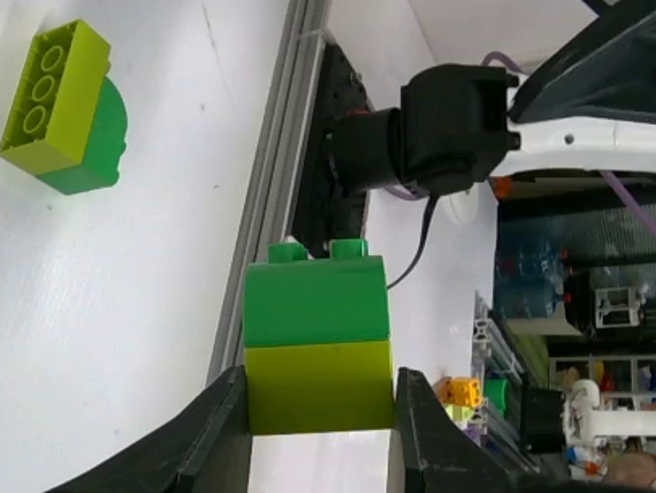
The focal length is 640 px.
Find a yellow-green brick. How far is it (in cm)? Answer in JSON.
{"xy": [65, 68], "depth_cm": 26.9}
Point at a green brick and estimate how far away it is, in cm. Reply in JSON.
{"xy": [299, 299], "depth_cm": 14.0}
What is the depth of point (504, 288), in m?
4.339
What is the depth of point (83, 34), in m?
0.278
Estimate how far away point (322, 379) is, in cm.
13.6
